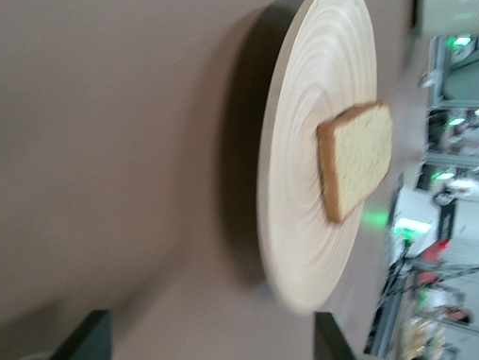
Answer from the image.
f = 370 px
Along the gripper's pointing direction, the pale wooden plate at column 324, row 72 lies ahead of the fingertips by eighteen centimetres.
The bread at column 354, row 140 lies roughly twenty-seven centimetres from the fingertips.
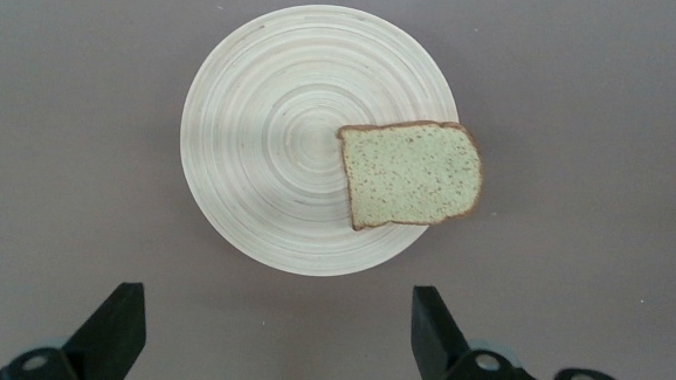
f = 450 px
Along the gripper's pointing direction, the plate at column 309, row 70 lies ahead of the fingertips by thirty-four centimetres.
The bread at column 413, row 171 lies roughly thirty-four centimetres from the fingertips.
